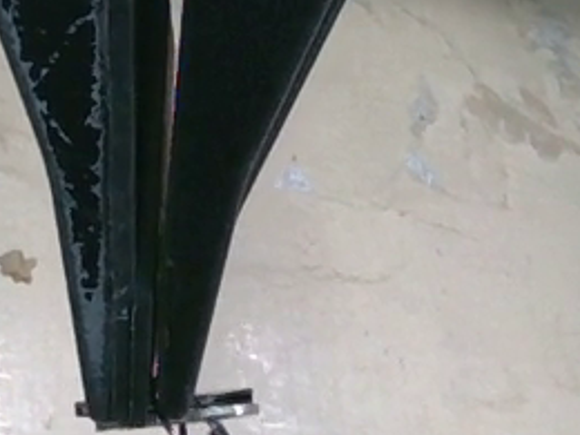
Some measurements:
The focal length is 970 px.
Along the camera's viewing axis, pixel 333,117 is 0.48 m out.
A string stretched from pixel 150,43 to pixel 72,378 would measure 0.28 m.
Pixel 364,416 is at a depth of 0.40 m.
